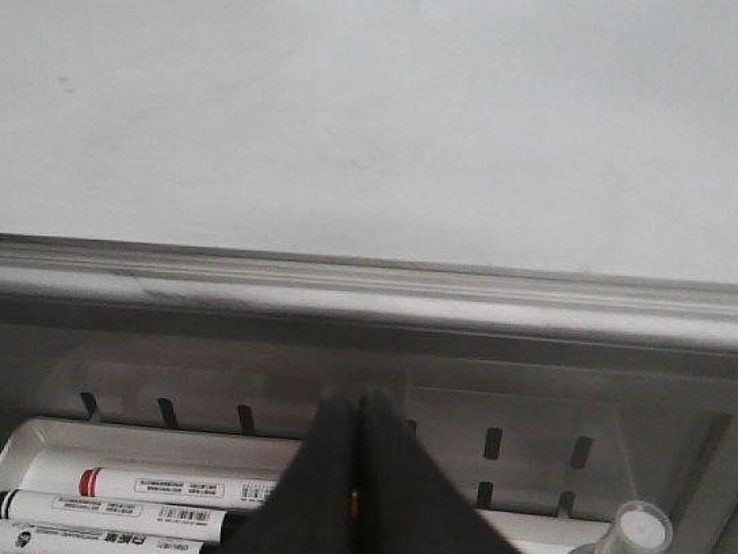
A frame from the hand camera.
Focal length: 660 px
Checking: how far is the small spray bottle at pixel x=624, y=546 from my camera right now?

Roughly 9.3 inches.

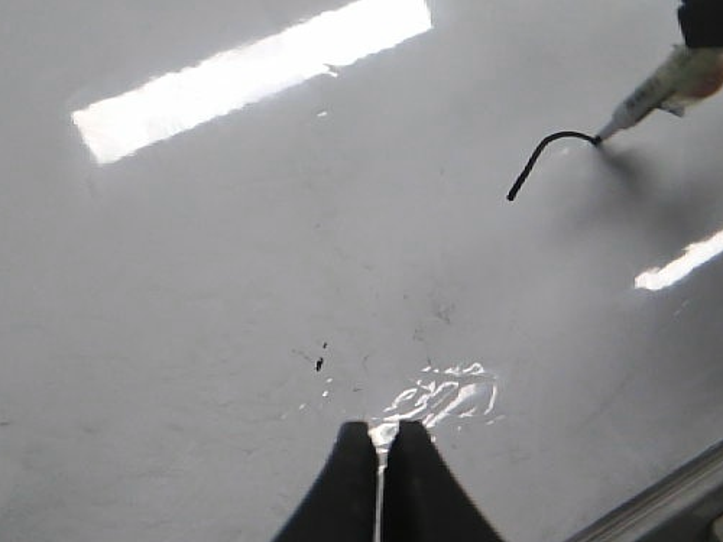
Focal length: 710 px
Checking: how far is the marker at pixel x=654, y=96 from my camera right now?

Roughly 14.1 inches.

